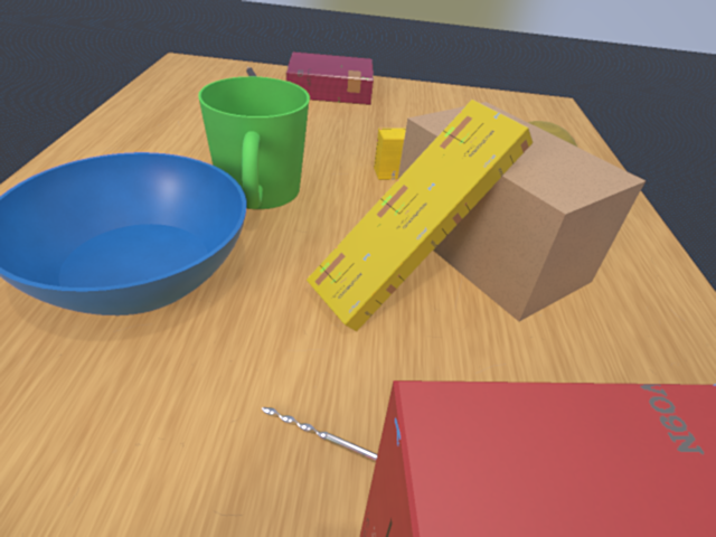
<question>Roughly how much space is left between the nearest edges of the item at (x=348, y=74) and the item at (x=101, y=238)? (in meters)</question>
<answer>0.241</answer>
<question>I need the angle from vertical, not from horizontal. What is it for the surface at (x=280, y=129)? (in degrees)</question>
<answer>4</answer>
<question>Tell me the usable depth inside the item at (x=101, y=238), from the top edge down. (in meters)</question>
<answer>0.039</answer>
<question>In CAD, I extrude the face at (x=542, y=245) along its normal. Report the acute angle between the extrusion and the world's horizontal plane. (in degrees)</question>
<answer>0</answer>
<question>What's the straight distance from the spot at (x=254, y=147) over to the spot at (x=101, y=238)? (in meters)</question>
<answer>0.114</answer>
